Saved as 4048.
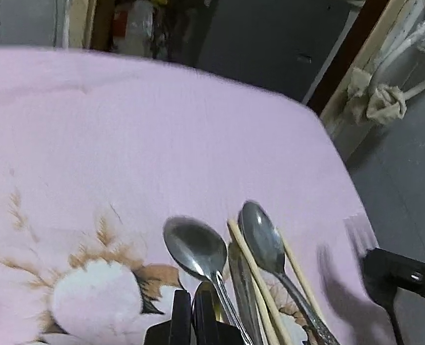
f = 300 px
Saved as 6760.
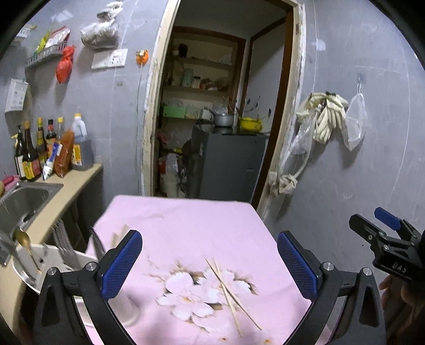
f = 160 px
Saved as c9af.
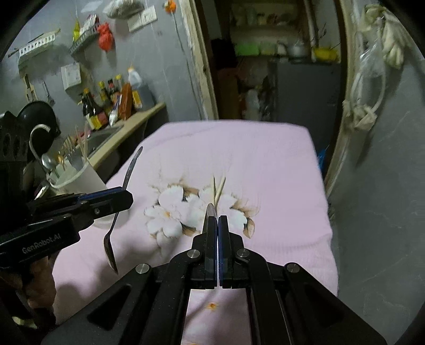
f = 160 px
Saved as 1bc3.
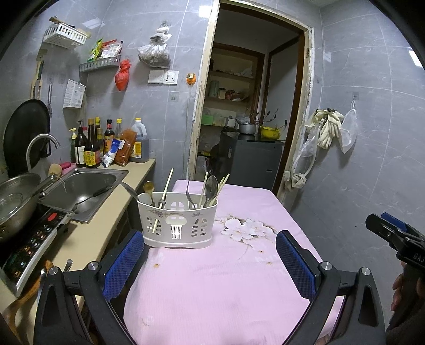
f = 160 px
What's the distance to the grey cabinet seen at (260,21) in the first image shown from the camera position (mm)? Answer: About 950mm
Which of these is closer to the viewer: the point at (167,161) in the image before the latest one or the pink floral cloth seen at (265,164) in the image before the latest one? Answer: The pink floral cloth seen at (265,164) in the image before the latest one
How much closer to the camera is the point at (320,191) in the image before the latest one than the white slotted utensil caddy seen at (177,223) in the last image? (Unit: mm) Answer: 110mm
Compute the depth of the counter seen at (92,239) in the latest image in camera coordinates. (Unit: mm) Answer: About 335mm
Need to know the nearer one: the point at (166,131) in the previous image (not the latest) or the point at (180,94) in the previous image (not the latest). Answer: The point at (166,131) in the previous image (not the latest)
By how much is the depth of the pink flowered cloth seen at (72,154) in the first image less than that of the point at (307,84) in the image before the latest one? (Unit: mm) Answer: 570mm
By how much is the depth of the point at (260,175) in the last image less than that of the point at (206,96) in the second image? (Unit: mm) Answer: 307mm
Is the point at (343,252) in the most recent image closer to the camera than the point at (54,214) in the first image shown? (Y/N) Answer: N
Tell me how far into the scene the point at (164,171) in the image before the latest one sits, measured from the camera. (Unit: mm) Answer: About 343mm
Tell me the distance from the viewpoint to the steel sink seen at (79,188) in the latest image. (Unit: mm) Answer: About 669mm
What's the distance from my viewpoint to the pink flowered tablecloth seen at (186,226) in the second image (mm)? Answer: About 412mm
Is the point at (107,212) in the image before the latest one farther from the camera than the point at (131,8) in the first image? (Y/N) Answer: N
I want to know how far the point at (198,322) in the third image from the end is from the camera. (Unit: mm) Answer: About 196mm
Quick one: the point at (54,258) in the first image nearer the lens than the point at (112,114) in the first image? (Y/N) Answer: Y
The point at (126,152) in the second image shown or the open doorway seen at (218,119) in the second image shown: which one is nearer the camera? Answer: The point at (126,152) in the second image shown
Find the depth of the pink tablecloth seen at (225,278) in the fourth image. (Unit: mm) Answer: About 319mm
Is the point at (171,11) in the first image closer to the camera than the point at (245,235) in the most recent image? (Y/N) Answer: N
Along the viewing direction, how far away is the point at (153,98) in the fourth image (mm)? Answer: About 810mm
